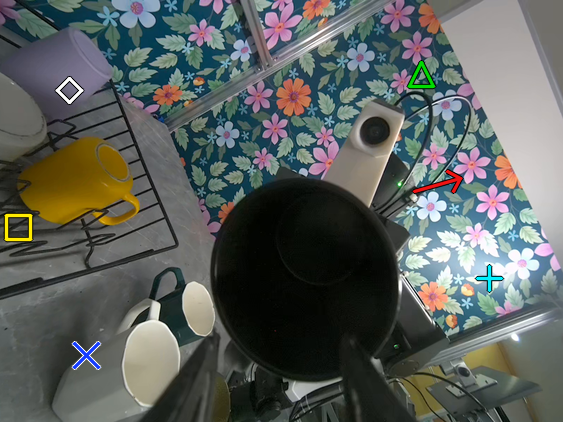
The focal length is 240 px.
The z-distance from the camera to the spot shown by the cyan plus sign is 72.9 cm.
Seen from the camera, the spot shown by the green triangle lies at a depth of 75.4 cm.
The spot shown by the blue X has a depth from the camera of 26.5 cm.
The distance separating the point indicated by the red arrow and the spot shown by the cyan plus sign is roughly 30.4 cm.
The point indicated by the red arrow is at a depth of 73.7 cm.
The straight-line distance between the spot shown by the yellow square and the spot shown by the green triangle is 99.6 cm.
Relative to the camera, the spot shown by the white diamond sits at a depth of 30.8 cm.
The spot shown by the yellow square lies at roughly 29.0 cm from the camera.
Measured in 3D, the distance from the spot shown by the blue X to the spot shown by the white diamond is 31.0 cm.
